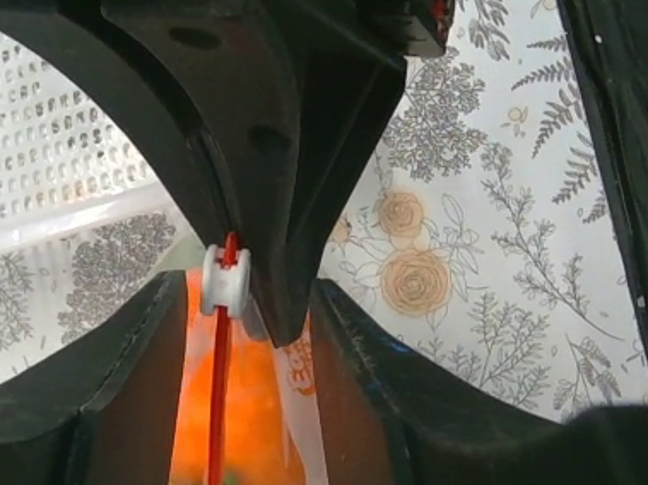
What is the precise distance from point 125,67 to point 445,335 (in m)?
0.316

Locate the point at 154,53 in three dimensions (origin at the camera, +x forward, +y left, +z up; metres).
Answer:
(0.100, 0.026, 0.029)

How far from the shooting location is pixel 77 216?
314 millimetres

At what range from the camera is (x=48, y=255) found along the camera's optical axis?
43.1cm

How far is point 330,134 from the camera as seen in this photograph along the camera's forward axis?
15.5 cm

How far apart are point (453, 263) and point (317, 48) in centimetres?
28.0

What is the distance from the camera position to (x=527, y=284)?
15.54 inches

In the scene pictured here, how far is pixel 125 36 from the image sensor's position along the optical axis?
0.105 meters

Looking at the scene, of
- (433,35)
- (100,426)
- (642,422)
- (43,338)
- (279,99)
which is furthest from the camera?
(43,338)

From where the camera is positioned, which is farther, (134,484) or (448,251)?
(448,251)

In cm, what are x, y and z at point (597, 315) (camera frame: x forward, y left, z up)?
(38.9, -15.0, -4.0)

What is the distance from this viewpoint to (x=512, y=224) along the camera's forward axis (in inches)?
15.75

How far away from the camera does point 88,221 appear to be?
31.2cm

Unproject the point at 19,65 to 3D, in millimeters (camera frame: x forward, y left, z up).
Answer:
(446, 214, 124)

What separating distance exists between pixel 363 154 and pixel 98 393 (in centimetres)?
10.9

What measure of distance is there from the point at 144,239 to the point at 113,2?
0.350 metres

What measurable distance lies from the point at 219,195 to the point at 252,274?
24mm

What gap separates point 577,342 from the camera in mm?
388

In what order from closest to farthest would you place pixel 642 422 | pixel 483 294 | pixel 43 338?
pixel 642 422 < pixel 483 294 < pixel 43 338

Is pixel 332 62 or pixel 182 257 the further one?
pixel 182 257

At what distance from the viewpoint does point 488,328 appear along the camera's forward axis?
394mm

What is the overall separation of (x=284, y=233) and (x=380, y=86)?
0.150ft
